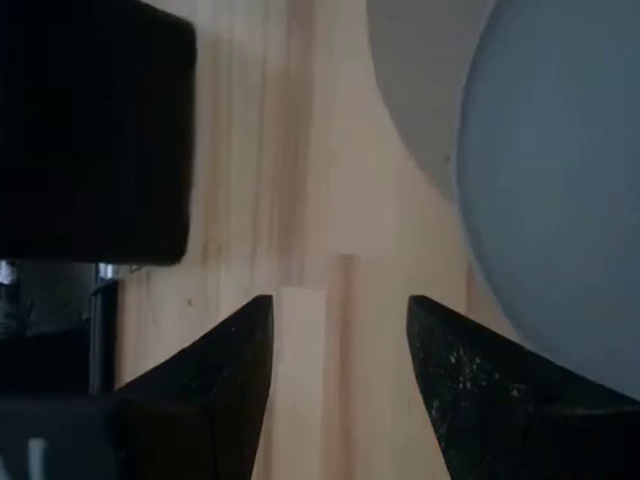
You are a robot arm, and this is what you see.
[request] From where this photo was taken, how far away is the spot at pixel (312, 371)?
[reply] roughly 291 mm
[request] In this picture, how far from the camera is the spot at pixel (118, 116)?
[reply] roughly 333 mm
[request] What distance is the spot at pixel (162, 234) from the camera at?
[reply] roughly 368 mm
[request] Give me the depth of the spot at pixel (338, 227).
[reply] roughly 281 mm
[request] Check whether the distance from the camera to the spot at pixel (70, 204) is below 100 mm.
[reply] no
